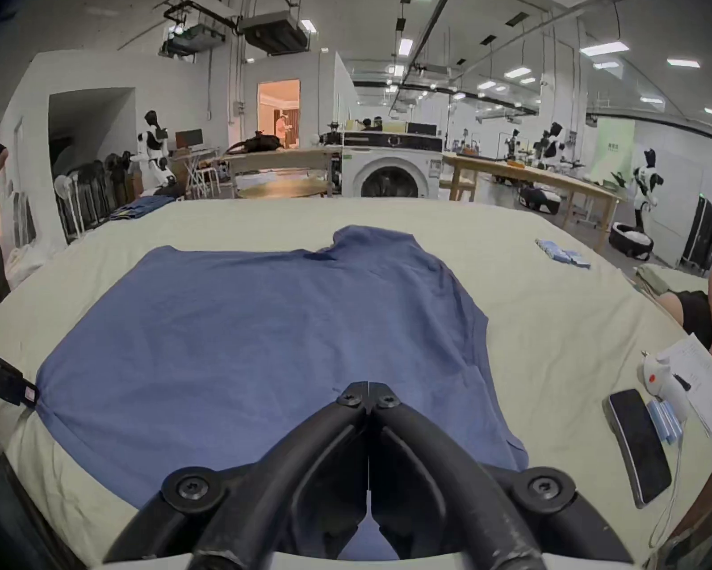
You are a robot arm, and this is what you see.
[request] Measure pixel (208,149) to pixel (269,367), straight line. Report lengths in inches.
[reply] Just about 239.3 in.
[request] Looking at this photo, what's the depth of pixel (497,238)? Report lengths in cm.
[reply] I'd say 61.4 cm.
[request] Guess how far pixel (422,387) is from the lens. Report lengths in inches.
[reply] 9.4 in from the camera.
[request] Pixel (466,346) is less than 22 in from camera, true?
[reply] Yes.
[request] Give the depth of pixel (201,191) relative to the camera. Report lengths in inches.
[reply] Around 151.5 in.
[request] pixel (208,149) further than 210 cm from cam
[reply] Yes.
